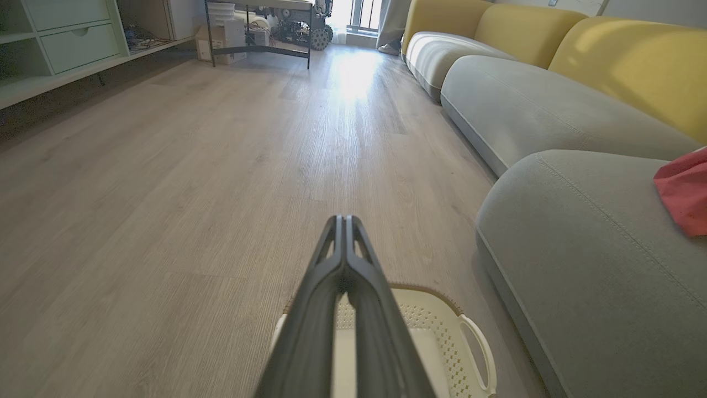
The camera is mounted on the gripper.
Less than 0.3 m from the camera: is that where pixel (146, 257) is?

nope

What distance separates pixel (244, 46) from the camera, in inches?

Around 80.2 in.

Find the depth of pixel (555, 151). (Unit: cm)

The depth is 55.7 cm.

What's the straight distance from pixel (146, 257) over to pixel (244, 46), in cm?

Straight line: 192.3 cm.

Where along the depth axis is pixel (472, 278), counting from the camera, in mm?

The depth is 682 mm.

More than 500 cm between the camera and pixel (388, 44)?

nope

